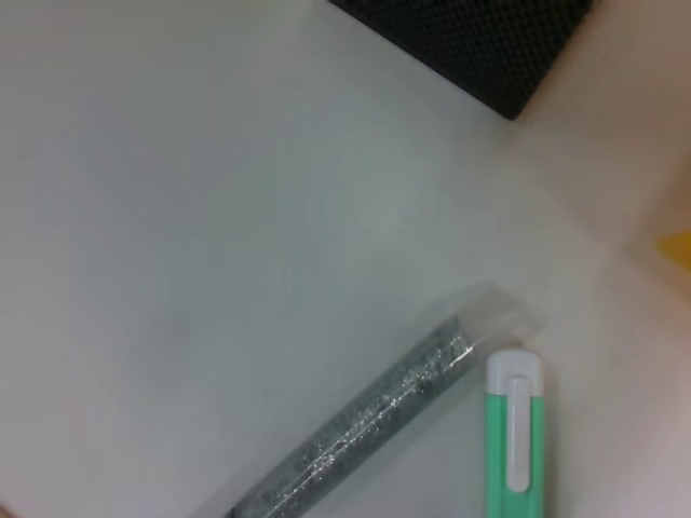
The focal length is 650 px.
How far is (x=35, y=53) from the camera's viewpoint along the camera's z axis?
204 mm

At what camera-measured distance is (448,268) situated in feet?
0.63

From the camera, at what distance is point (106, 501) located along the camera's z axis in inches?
7.57

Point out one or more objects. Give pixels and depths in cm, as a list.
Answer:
- grey glittery glue stick (368, 433): 18.7 cm

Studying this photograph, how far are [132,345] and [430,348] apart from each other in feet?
0.29

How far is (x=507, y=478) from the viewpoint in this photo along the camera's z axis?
0.18 m

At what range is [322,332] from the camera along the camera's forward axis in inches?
7.60

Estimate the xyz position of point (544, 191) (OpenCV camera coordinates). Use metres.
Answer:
(0.056, -0.020, 0.193)

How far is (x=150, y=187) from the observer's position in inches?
7.83

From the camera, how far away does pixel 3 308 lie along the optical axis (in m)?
0.20

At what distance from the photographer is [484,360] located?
190 millimetres

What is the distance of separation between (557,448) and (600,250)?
5.8cm

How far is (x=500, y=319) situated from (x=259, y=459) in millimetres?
81

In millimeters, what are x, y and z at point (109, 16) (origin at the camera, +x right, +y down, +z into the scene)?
(-75, -75, 203)
